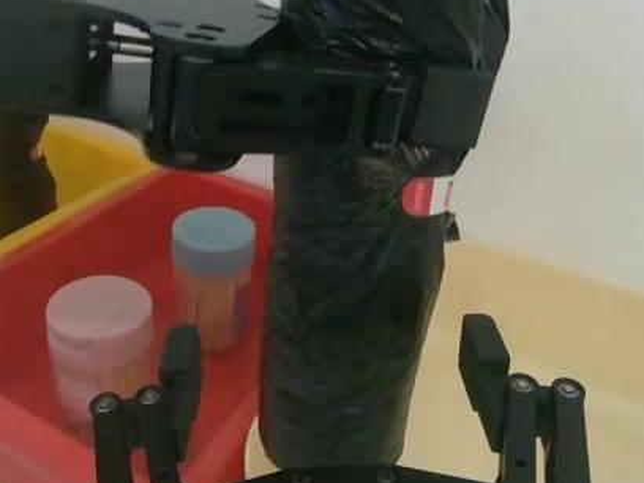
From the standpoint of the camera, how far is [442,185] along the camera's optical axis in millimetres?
162

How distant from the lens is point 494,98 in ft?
1.218

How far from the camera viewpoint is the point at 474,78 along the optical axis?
0.481 feet

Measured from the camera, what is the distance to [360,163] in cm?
15.0

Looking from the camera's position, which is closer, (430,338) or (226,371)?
(226,371)

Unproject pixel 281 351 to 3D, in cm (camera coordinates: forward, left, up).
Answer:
(18.6, 1.2, -3.2)

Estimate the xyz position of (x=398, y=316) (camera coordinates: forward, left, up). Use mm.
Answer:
(176, -21, -21)

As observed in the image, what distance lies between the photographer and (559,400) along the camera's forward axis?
0.146 metres

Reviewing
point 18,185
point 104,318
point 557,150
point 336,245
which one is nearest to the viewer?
point 336,245

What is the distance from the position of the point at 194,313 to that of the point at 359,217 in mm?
240

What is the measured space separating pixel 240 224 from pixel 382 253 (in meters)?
0.222

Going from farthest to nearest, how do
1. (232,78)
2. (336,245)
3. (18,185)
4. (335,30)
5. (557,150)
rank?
(18,185)
(557,150)
(336,245)
(335,30)
(232,78)

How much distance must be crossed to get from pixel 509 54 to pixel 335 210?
0.246 meters

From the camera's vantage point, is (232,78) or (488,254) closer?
(232,78)

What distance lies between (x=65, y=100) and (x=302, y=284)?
0.078 meters

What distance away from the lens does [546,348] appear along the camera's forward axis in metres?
0.414

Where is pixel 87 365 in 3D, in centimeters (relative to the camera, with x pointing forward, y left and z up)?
(28.6, 10.8, -5.7)

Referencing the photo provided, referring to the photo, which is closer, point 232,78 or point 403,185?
point 232,78

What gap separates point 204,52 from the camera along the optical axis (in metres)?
0.110

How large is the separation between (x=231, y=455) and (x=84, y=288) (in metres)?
0.115

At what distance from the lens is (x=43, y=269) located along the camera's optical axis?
1.188ft

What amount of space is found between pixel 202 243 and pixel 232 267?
0.022 meters

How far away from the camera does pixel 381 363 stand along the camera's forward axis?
0.597ft
